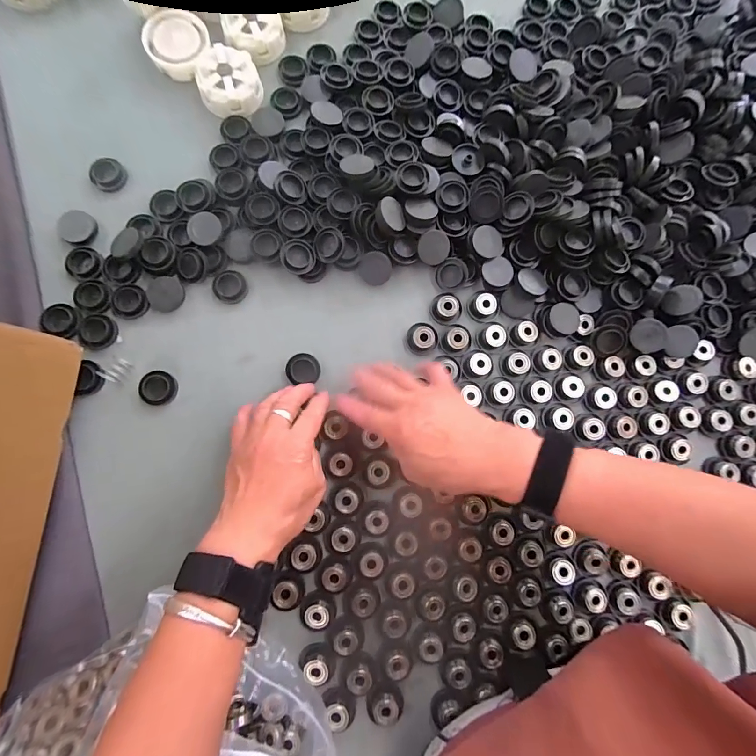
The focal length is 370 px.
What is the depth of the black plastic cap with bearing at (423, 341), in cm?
37.1
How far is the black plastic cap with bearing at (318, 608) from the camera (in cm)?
33.2
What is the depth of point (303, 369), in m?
0.35
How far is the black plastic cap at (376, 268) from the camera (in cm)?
37.1
